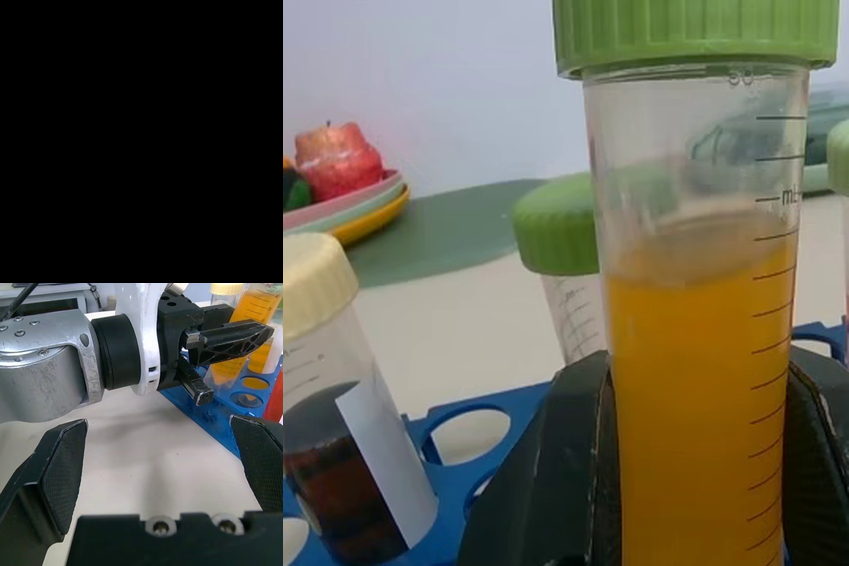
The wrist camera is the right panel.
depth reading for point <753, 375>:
74 mm
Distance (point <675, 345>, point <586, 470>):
19 mm
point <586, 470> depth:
65 mm
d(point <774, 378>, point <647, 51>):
42 mm
